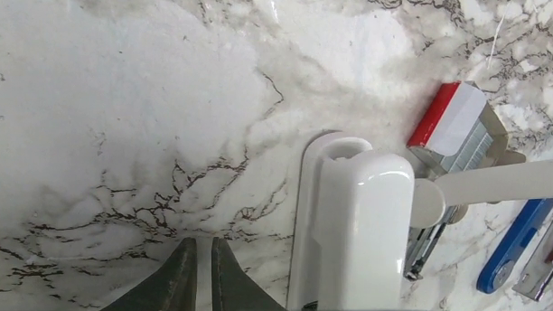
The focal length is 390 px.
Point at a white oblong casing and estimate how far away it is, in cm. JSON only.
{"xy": [364, 200], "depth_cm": 13.5}
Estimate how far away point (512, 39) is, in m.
0.210
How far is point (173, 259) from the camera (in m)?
0.117
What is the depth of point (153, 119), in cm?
12.4
